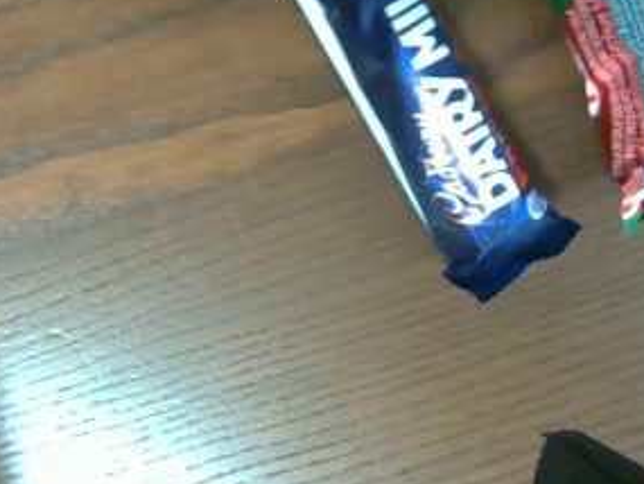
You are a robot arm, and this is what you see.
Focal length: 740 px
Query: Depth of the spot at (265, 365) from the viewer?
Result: 222 millimeters
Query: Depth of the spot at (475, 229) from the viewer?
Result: 205 millimeters
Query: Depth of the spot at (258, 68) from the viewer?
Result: 206 millimeters
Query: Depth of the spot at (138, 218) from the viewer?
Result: 207 millimeters
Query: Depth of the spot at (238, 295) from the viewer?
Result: 217 millimeters
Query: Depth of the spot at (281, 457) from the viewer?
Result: 229 millimeters
